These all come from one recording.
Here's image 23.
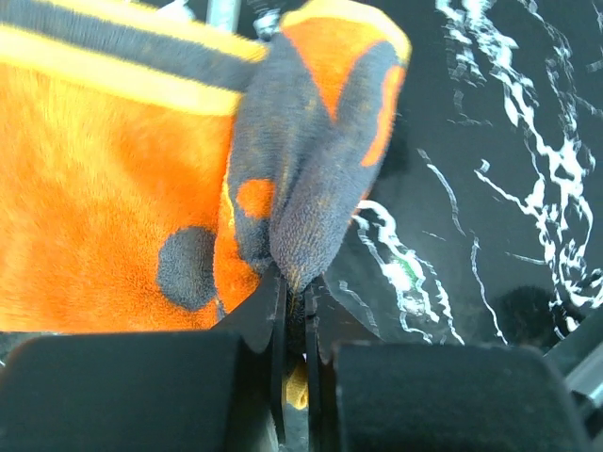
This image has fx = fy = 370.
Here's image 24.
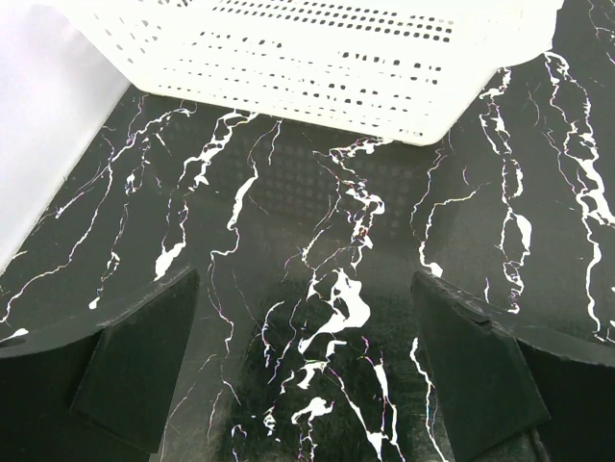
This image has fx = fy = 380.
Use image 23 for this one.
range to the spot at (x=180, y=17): 16 centimetres
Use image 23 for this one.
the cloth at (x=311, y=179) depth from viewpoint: 13 centimetres
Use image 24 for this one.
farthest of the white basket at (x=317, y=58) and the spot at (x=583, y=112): the spot at (x=583, y=112)
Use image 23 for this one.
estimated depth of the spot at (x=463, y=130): 21 centimetres
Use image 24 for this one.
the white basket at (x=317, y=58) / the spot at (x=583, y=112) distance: 23 centimetres
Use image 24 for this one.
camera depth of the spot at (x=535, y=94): 32 centimetres
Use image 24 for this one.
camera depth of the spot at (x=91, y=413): 8 centimetres
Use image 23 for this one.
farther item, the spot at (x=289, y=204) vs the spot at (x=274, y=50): the spot at (x=274, y=50)
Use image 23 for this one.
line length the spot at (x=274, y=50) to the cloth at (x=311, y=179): 6 centimetres
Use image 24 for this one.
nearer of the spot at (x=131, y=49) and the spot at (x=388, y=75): the spot at (x=388, y=75)
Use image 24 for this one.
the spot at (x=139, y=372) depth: 10 centimetres
